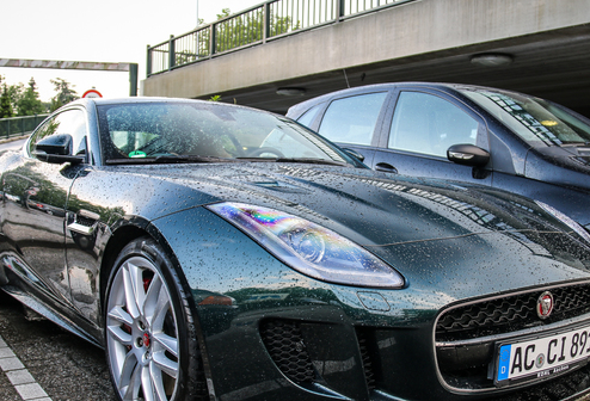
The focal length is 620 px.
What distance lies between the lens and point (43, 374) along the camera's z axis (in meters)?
2.79

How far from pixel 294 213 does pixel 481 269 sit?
60 cm

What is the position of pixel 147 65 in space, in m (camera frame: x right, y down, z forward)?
(-5.55, -5.09, 23.68)

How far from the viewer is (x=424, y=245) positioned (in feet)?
6.33

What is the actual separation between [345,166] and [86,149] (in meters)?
1.24

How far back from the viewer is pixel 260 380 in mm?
1765

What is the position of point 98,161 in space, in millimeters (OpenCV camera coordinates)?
(-883, -174, 2817)

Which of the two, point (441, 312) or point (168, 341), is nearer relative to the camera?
point (441, 312)

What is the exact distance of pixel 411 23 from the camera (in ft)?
37.8

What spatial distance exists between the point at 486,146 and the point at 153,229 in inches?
97.9

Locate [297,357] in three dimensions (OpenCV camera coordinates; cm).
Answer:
(1, 45, 176)

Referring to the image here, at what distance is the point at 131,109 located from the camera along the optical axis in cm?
315

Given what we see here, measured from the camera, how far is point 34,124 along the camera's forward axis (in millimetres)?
43979

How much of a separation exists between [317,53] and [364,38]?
1.73 m

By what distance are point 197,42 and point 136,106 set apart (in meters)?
17.7

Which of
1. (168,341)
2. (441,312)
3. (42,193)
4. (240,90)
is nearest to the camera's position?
(441,312)

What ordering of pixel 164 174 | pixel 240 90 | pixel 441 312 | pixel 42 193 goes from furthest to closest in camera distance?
pixel 240 90 → pixel 42 193 → pixel 164 174 → pixel 441 312

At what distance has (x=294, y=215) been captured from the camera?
1.97 meters

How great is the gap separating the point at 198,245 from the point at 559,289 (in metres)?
1.18

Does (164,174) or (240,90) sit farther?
(240,90)

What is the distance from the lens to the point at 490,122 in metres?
3.93

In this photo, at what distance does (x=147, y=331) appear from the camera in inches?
85.0

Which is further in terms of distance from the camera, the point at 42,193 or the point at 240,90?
the point at 240,90
